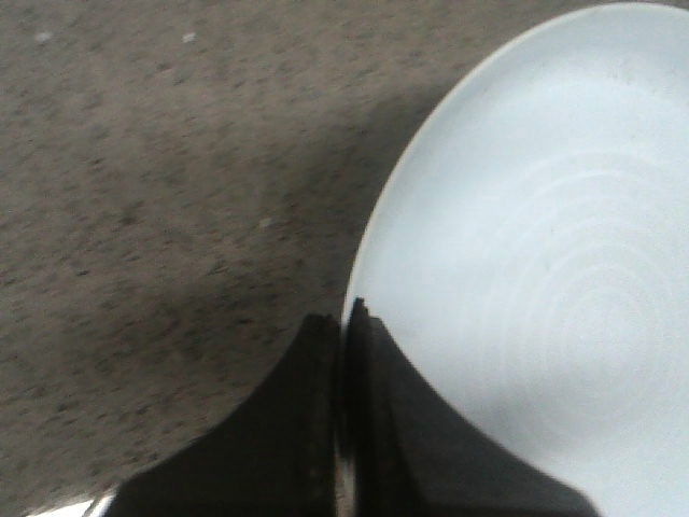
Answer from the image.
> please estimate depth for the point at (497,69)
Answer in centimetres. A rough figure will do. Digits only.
16
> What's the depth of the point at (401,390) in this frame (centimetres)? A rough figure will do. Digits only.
9
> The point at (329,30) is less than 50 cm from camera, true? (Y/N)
Y
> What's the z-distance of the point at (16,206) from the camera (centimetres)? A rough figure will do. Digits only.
20
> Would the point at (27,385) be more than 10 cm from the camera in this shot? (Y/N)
Y
